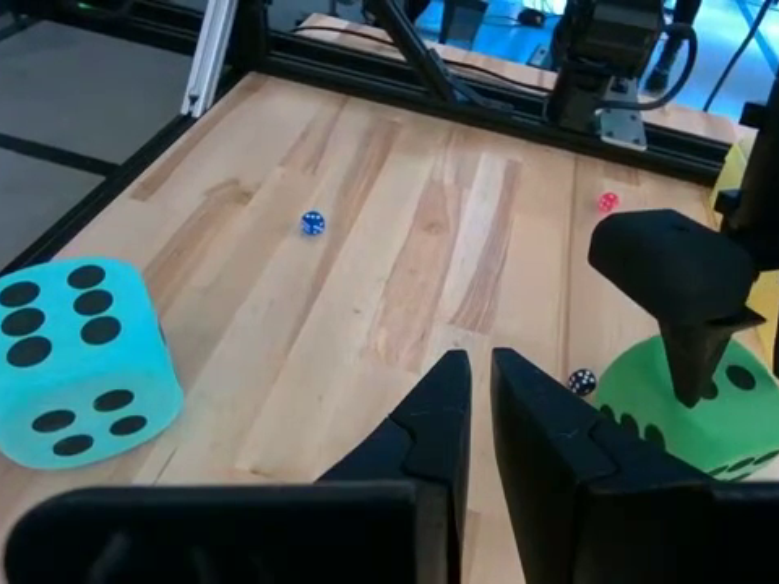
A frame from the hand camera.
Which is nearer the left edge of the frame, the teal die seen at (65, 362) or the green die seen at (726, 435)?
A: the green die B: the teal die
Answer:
B
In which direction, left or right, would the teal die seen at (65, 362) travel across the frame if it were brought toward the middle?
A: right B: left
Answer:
A
